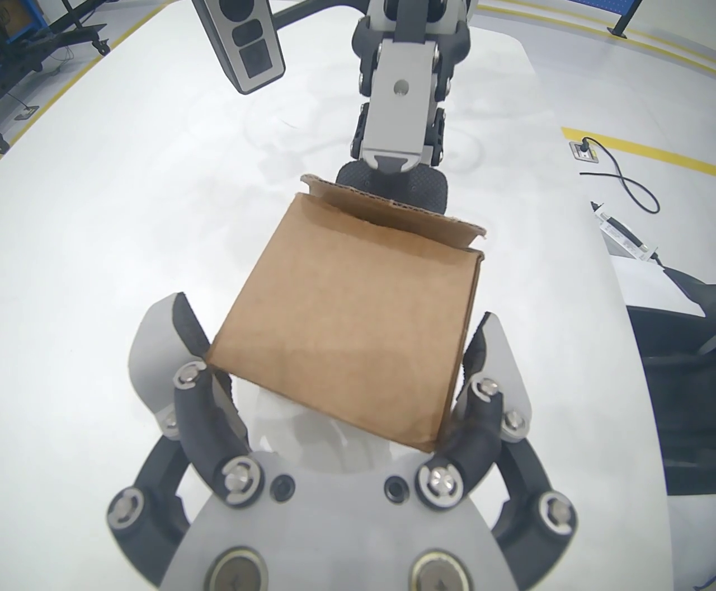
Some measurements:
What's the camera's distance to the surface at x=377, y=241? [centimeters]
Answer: About 11 centimeters.
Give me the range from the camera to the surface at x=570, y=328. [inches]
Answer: About 7 inches.
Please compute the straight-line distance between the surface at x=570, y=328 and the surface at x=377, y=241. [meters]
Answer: About 0.18 meters.
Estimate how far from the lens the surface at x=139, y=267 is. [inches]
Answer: About 8 inches.
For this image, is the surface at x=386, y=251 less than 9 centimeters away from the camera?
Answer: No.
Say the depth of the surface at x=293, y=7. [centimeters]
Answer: About 15 centimeters.
